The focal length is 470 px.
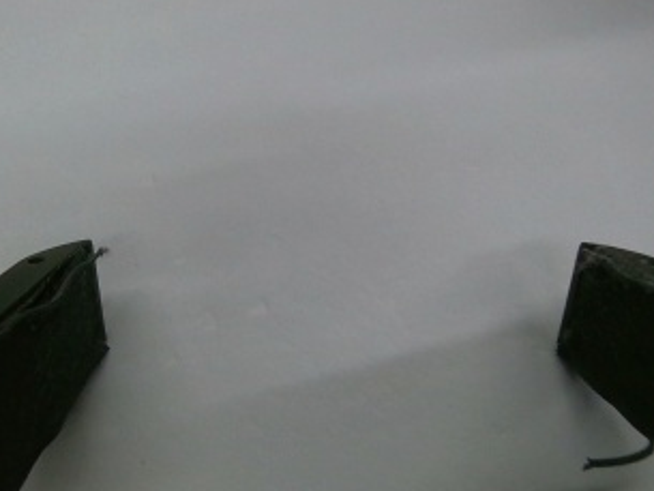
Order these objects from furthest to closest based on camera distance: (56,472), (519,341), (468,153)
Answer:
1. (468,153)
2. (519,341)
3. (56,472)

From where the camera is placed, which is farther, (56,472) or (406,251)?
(406,251)

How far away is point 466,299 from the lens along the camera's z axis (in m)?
0.104

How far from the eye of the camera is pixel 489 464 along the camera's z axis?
91 millimetres

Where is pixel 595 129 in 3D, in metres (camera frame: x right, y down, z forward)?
(0.069, -0.030, 0.128)

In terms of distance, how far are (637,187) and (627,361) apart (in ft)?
0.211

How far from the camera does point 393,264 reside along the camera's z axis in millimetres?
106

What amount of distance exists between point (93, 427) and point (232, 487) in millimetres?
28

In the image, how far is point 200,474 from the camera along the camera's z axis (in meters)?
0.086

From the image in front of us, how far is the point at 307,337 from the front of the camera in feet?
0.321

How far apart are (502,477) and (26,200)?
0.119 m

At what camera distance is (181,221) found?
0.106 metres

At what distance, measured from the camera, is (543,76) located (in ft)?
0.443

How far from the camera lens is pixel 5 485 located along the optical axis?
5.3cm

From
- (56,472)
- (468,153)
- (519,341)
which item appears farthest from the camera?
(468,153)

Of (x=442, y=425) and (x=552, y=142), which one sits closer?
(x=442, y=425)

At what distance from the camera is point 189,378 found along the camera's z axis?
92mm

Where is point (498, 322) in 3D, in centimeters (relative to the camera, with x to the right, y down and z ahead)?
(3.6, 1.6, 10.3)

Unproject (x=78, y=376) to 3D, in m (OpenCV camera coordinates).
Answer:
(-0.040, 0.021, 0.070)

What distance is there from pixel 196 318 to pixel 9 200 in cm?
5.5

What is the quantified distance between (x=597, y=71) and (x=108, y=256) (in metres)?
0.139

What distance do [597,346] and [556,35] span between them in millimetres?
103
